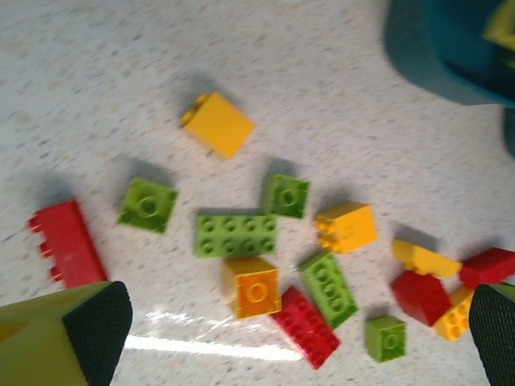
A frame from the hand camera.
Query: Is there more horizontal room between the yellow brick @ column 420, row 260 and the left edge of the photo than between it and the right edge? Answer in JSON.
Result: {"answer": "yes"}
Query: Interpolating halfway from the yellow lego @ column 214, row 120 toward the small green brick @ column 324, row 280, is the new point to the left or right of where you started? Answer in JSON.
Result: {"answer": "right"}
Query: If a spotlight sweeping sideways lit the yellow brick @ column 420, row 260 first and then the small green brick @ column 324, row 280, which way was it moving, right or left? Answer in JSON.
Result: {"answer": "left"}
